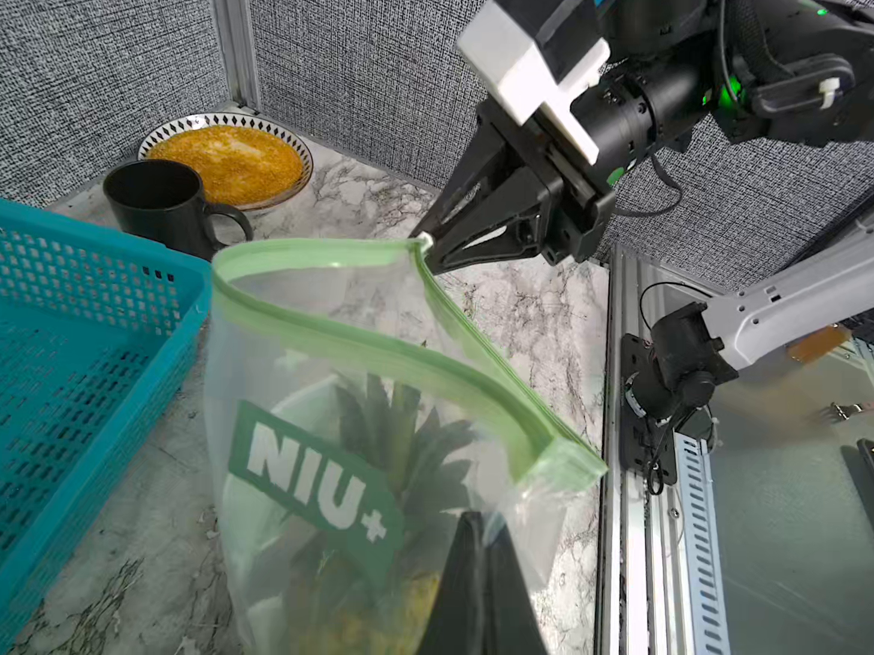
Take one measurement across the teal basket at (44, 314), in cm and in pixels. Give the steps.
True size ≈ 27.0 cm
Opposite edges: (48, 212), (48, 588)
Apparent size = 588 - 212 = 376 px
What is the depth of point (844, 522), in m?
0.520
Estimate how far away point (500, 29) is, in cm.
15.0
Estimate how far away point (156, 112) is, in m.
0.585
